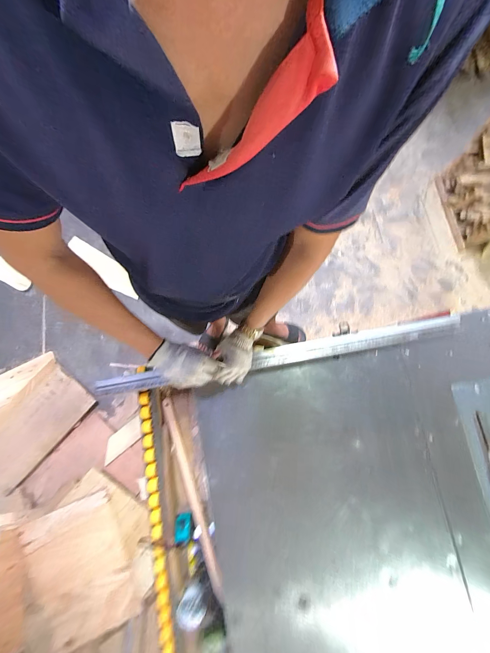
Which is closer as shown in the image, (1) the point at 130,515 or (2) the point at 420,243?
(1) the point at 130,515

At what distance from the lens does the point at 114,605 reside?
1037mm

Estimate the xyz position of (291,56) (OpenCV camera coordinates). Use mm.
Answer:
(27, -155, 141)

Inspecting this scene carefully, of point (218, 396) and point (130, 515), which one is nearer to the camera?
point (218, 396)

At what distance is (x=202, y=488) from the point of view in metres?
0.653

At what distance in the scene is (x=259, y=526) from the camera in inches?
22.83

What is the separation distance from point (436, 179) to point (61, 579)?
2.799m

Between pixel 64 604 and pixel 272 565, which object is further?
pixel 64 604

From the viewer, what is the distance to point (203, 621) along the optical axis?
0.579 m

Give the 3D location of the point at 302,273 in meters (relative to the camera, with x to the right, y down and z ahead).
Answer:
(0.102, -0.095, 0.440)

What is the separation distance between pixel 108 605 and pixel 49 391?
0.950 meters

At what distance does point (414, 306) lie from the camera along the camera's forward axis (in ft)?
4.510

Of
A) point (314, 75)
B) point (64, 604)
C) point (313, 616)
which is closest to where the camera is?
point (314, 75)

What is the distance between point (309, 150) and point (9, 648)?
1975mm

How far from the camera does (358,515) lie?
0.587 meters

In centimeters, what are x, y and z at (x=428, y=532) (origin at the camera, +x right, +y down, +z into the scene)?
(43.5, 48.9, 58.3)

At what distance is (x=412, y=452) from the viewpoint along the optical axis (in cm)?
62.0

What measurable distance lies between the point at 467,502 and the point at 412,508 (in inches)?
5.84

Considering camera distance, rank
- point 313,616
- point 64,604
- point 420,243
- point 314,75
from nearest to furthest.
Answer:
point 314,75
point 313,616
point 64,604
point 420,243

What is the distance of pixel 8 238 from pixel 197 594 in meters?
0.821

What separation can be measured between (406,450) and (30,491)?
1582 mm

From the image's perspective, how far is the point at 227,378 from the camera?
58.0 cm

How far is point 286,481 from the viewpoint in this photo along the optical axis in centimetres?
60.9
